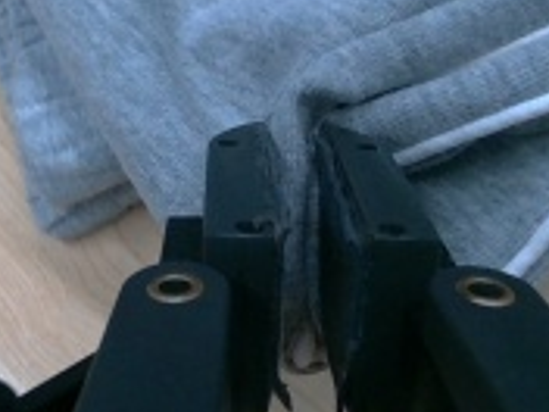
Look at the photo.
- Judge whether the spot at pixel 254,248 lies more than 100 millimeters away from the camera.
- No
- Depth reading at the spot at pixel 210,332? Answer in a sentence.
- Measured from the camera, the spot at pixel 210,332 is 65 millimeters away.
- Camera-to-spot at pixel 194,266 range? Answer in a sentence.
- Looking through the camera, the spot at pixel 194,266 is about 75 millimeters away.
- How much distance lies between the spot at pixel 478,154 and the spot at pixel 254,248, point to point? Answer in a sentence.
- The vector from the spot at pixel 478,154 to the spot at pixel 254,248 has a length of 52 millimeters.
